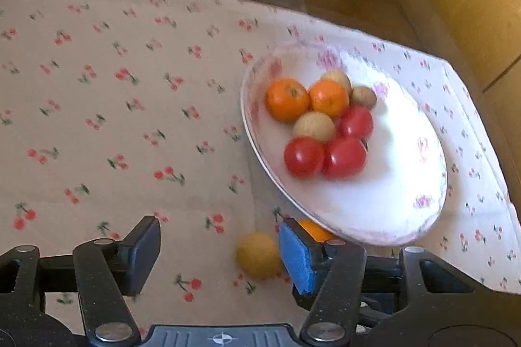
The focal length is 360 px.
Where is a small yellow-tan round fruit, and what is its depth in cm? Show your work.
Location: (315, 124)
Edges: (296, 122), (335, 130)
Size in the image = √((335 − 296)² + (130 − 122)²) = 40 px
Actual size ≈ 2.9 cm
Distance = focal length × actual size / size in the image = 360 × 2.9 / 40 = 26.1 cm
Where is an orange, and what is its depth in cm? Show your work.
Location: (288, 103)
Edges: (272, 83), (300, 116)
Size in the image = √((300 − 272)² + (116 − 83)²) = 43 px
Actual size ≈ 3.1 cm
Distance = focal length × actual size / size in the image = 360 × 3.1 / 43 = 26.0 cm
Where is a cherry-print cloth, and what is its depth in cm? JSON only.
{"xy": [77, 107], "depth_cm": 23.1}
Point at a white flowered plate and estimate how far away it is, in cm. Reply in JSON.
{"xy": [390, 204], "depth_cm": 25.6}
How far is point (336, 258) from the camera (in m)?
0.092
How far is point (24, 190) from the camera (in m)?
0.187
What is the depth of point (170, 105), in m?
0.258
